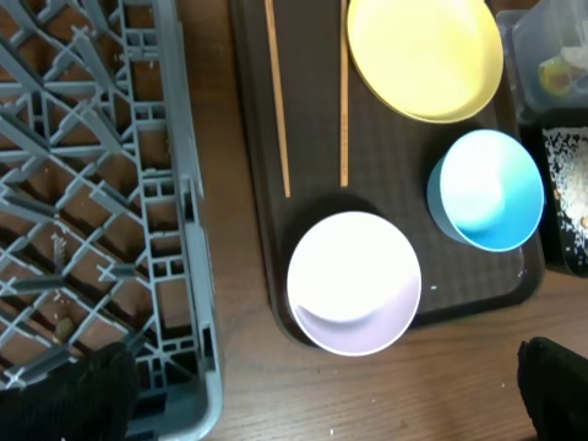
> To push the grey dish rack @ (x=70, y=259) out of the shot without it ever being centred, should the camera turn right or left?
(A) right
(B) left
(A)
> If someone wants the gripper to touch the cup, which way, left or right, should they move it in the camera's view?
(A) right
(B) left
(A)
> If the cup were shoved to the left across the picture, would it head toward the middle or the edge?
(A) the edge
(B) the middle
(B)
